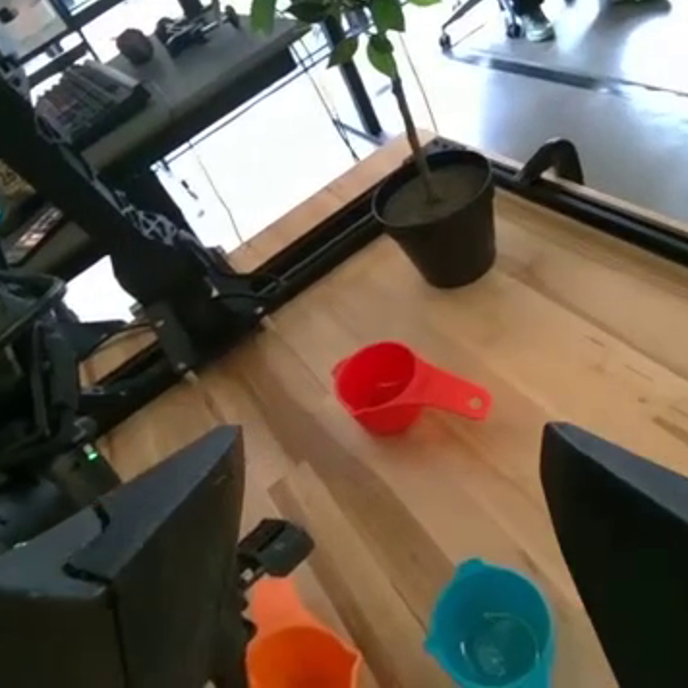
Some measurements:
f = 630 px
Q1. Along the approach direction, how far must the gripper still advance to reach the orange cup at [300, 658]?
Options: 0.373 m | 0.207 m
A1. 0.207 m

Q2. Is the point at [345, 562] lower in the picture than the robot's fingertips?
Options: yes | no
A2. yes

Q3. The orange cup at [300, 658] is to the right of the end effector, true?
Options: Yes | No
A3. No

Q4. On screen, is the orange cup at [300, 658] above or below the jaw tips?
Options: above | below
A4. below

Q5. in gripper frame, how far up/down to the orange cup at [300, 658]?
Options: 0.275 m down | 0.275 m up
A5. 0.275 m down

